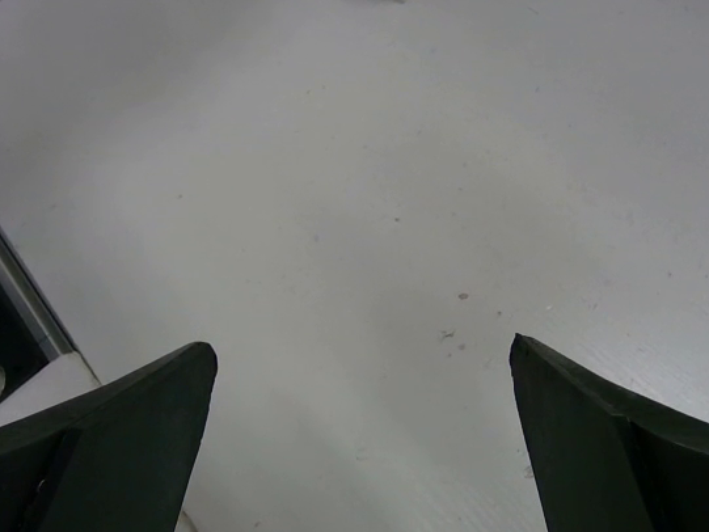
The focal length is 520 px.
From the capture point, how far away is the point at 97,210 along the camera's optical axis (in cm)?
39.6

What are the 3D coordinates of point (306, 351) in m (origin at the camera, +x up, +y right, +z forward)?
(-0.053, -0.030, 0.322)

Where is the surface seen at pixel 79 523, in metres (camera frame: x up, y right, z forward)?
(-0.042, -0.045, 0.084)

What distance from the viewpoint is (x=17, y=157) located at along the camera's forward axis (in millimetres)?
432

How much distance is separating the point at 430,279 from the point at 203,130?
0.218 meters

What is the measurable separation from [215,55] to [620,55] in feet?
1.058

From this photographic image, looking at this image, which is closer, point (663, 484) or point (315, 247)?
point (663, 484)

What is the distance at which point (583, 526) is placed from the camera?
0.093 metres

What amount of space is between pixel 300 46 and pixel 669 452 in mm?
431

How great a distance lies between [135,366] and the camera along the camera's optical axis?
1.107 feet

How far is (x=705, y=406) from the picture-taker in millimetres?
270

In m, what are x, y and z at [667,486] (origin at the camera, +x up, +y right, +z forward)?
(-0.029, 0.042, 0.065)

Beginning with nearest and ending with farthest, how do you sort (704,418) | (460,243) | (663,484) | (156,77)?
(663,484)
(704,418)
(460,243)
(156,77)

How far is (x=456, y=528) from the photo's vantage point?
10.49 inches

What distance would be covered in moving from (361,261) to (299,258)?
42mm

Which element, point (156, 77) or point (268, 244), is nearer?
point (268, 244)

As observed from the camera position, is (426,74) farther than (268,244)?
Yes

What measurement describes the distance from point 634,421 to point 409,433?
0.222 m

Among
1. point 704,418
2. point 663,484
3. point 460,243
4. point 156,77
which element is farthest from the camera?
point 156,77

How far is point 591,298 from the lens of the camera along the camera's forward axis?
12.05 inches

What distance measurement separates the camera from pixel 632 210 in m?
0.326

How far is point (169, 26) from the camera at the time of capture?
47.0 centimetres
